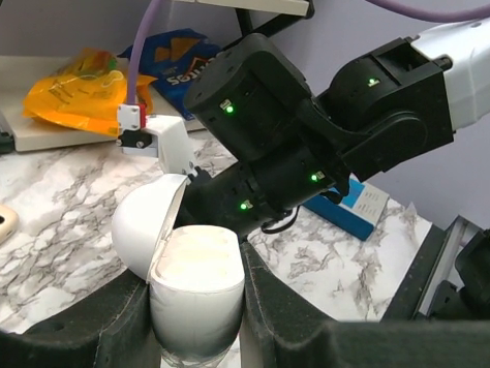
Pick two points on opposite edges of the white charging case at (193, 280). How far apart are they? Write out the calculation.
Real size ≈ 4.8 cm
Edges: (148, 184), (225, 348)
Size in the image = √((225 - 148)² + (348 - 184)²) = 181 px
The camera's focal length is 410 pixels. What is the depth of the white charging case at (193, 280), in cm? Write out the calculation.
Distance = focal length · real size / size in the image = 410 · 4.8 / 181 = 10.9 cm
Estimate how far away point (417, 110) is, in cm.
25.6
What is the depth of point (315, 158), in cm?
28.6
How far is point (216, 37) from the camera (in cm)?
86.6
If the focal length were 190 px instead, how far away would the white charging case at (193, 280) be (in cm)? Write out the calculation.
Distance = focal length · real size / size in the image = 190 · 4.8 / 181 = 5.0 cm
